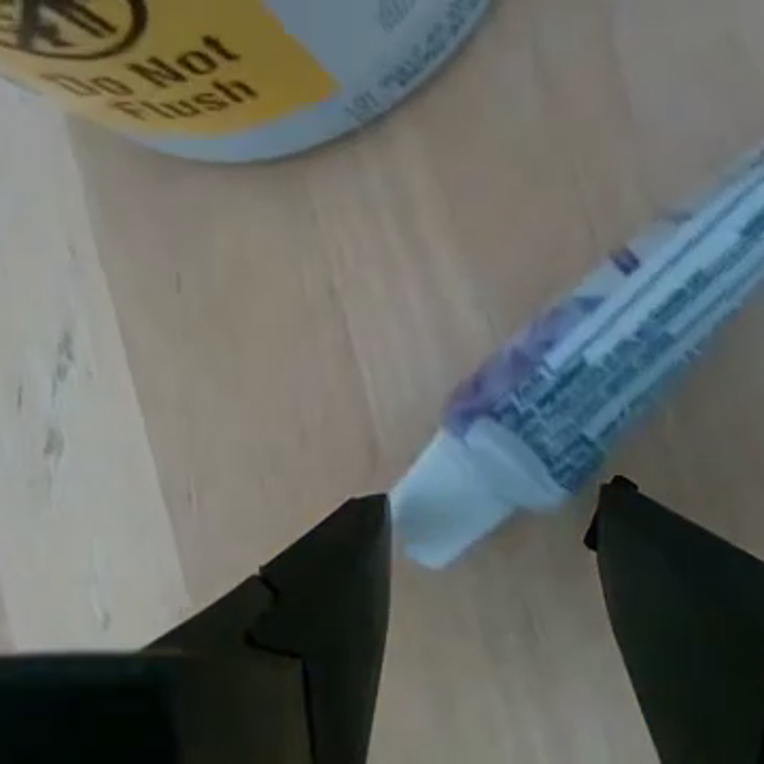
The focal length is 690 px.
| left or right from the gripper to the small white tube at column 654, row 298 | right |
| camera-to-small white tube at column 654, row 298 distance (centimeters) | 9.0 |
